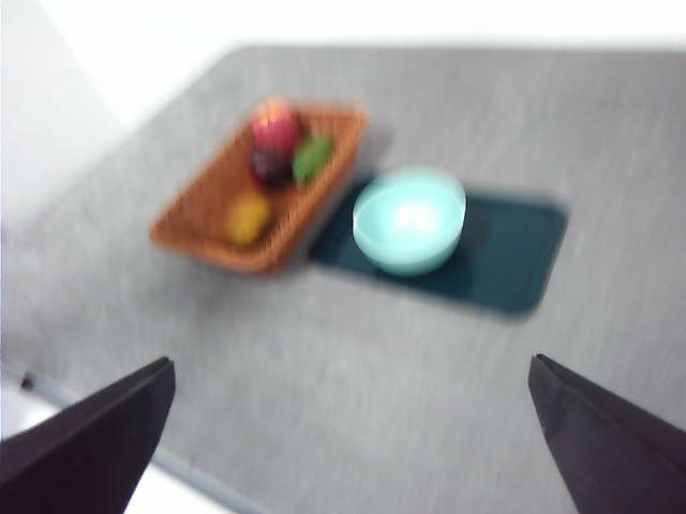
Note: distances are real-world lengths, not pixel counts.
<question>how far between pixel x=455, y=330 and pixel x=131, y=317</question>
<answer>Looks like 0.394 meters.</answer>
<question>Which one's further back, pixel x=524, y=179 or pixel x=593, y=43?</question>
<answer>The more distant is pixel x=593, y=43.</answer>
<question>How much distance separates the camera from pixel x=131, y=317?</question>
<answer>0.600 meters.</answer>
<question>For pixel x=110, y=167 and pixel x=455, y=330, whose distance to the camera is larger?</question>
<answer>Pixel x=110, y=167 is the more distant one.</answer>
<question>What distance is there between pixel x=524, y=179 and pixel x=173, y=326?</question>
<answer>Close to 0.452 meters.</answer>
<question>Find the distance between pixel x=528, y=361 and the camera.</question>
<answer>0.435 meters from the camera.</answer>
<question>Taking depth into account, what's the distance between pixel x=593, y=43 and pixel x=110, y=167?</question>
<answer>Estimated: 0.804 meters.</answer>
